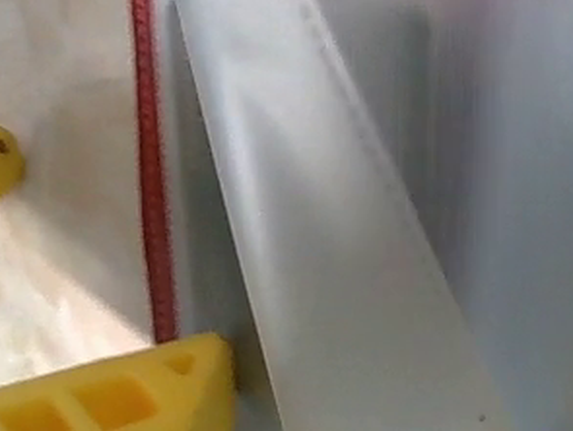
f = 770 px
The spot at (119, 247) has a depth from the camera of 180mm.
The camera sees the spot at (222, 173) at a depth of 122mm.
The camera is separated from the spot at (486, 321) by 109mm.
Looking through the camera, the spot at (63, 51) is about 184mm away.
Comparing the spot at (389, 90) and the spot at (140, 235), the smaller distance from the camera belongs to the spot at (389, 90).
